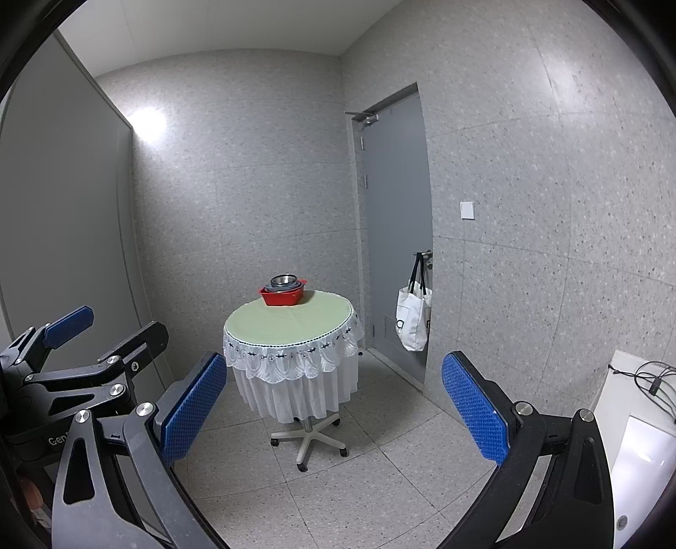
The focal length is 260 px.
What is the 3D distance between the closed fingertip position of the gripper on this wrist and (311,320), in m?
0.965

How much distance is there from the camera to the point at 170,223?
1.592 m

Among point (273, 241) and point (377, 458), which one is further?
point (273, 241)

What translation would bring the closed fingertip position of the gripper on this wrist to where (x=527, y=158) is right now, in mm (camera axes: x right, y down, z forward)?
(796, -540, 637)

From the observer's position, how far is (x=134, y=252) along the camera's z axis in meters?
1.477

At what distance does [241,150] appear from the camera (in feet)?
5.493

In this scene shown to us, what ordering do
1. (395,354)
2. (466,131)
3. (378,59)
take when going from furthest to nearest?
1. (395,354)
2. (378,59)
3. (466,131)

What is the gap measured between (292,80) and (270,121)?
1.479 ft

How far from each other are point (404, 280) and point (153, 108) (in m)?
2.369

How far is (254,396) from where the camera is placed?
100.4 centimetres

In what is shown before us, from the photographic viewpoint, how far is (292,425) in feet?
4.980

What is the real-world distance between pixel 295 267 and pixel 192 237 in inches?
33.44

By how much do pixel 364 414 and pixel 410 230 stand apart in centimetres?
128.8

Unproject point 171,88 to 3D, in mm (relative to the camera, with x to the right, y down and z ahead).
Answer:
(-1267, -1494, 1295)

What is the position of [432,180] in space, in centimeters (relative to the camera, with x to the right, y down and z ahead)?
(55.1, -56.7, 132.5)

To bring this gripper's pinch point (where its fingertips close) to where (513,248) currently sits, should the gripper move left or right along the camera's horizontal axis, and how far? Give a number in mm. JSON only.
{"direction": "right", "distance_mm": 793}

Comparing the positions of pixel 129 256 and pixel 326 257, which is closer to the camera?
pixel 129 256

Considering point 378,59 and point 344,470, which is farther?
point 378,59

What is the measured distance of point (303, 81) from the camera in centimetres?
169.1

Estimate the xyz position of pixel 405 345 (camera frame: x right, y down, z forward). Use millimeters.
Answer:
(461, 419, 1607)

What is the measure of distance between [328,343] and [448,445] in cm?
107.8

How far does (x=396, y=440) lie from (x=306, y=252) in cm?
153.9

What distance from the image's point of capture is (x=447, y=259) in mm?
1360

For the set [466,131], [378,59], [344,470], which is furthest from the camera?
[378,59]

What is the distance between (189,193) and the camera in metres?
1.600

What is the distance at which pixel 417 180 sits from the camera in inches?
58.55

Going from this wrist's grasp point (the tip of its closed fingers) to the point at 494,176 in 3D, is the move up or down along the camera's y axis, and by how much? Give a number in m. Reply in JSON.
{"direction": "up", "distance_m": 0.508}
